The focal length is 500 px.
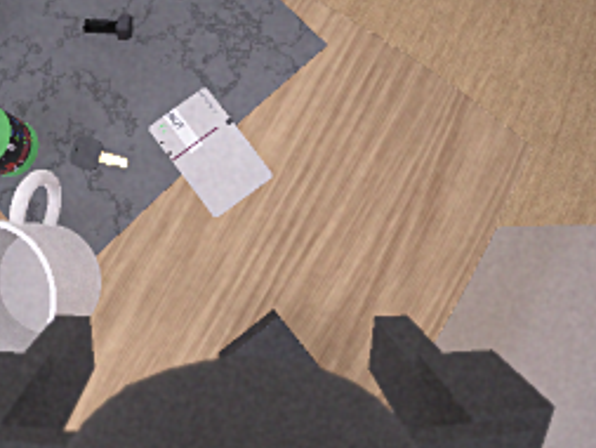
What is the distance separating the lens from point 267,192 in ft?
1.236

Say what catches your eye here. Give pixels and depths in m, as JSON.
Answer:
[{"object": "card", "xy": [210, 152], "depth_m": 0.369}, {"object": "bolt", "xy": [111, 27], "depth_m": 0.347}, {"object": "mug", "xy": [8, 277], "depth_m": 0.340}, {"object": "key", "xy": [93, 154], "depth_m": 0.353}]

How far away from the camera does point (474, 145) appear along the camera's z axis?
0.403 meters

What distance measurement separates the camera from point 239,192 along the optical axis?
37.1 cm

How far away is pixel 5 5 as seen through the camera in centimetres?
34.8

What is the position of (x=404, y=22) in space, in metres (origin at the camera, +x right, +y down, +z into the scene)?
(0.295, -0.535, 1.263)

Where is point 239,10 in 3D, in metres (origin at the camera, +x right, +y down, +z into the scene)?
(-0.042, -0.170, 0.376)

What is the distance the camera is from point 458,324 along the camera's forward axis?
2.154 feet

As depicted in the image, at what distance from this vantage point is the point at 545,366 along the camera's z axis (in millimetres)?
444

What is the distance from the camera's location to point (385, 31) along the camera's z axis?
125.4 centimetres

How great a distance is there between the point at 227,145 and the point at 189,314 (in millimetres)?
130

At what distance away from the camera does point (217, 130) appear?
14.57 inches

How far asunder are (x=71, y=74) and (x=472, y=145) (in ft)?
1.073
